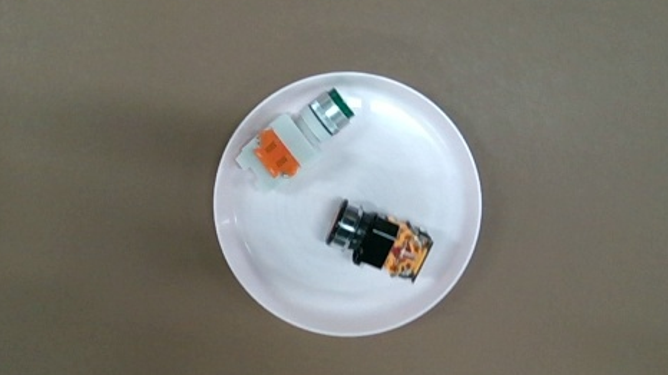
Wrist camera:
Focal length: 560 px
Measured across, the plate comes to 185 millimeters.
